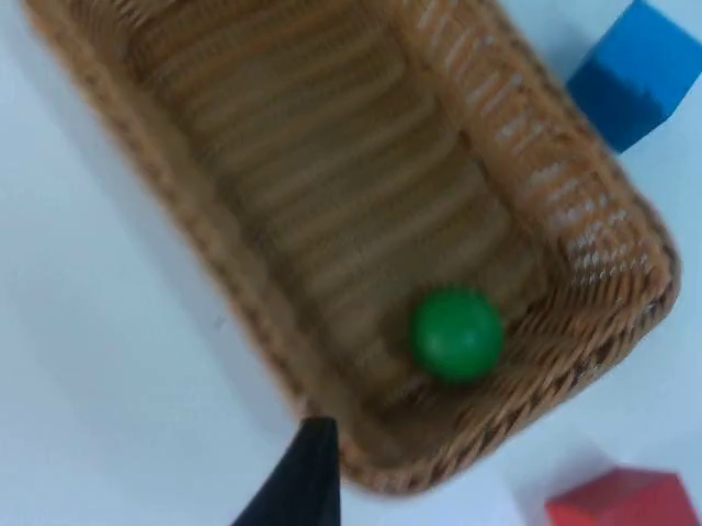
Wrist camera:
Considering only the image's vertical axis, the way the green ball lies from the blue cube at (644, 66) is down.
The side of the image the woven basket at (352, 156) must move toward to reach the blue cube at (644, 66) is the right.
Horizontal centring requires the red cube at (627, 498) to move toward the left.
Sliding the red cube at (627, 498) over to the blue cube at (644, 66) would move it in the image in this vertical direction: up.
